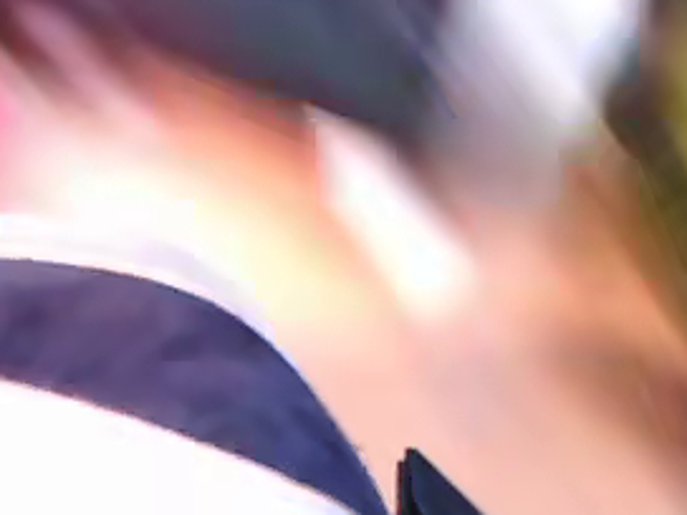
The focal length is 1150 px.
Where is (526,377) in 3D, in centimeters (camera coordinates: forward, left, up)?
(41.4, -6.6, -4.3)

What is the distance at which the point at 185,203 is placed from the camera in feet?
1.43

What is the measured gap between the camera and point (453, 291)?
426 millimetres

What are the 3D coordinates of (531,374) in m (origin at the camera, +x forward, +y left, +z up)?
(0.415, -0.068, -0.042)

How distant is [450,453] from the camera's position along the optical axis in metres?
0.40

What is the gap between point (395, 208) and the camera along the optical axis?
40.4 cm

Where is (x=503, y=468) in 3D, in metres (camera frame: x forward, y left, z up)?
(0.402, -0.056, -0.074)

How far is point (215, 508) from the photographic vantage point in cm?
9.0

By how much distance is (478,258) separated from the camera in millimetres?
431

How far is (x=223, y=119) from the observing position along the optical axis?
1.475ft

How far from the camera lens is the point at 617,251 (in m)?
0.43

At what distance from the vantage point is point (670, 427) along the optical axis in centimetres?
40.9
